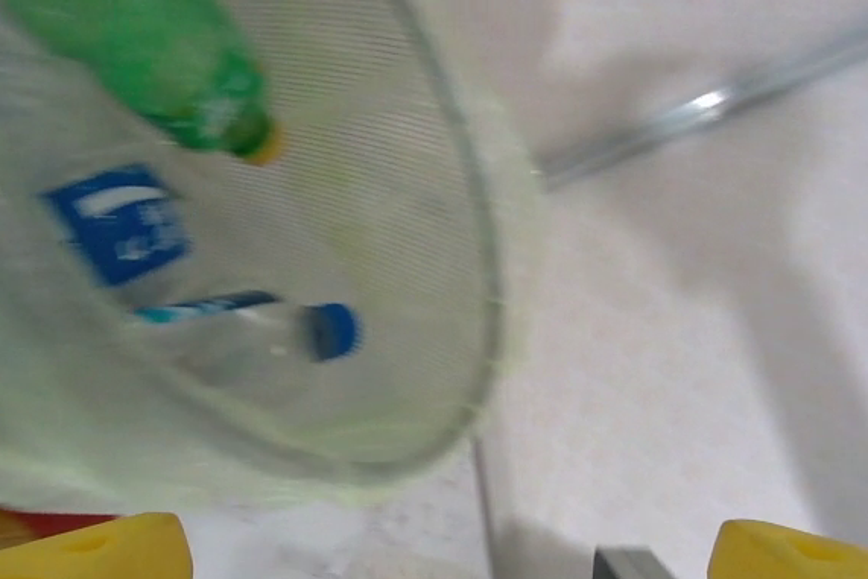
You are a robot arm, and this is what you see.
Which direction, left or right, would you tug the green bottle seen at (x=177, y=60) to get it nearer the middle of the image?
right
Which way must the camera pan, left or right, for the green bottle seen at (x=177, y=60) to leave the frame without ever passing the middle?
right
